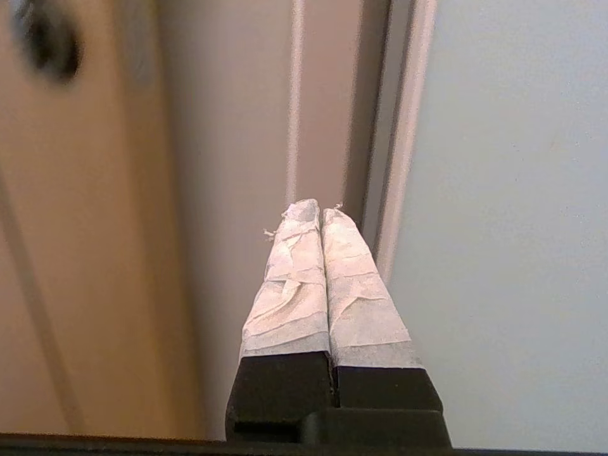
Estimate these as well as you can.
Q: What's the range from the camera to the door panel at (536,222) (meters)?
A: ~0.338 meters
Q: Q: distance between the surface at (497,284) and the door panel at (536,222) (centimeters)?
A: ~6.5 centimeters
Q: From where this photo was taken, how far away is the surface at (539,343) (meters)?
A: ~0.376 meters
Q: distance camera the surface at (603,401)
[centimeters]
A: ~37.2 centimeters
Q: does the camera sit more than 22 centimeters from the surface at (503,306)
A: yes
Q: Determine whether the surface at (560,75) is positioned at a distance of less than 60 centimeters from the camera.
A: yes
